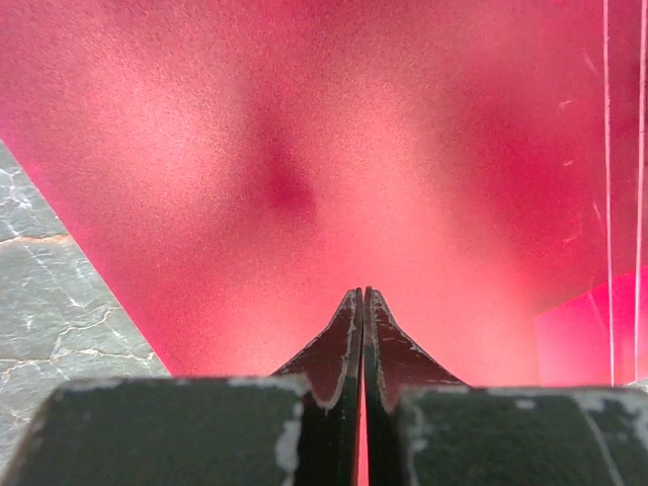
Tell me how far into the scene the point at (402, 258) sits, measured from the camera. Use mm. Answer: 210 mm, roughly.
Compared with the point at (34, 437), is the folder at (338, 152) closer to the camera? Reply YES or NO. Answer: NO
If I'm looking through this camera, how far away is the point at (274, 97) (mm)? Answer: The camera is 172 mm from the point at (274, 97).
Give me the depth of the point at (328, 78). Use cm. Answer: Roughly 17.1 cm.
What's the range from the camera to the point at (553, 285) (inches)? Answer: Roughly 9.1 in.
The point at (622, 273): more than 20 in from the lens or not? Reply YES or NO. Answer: NO
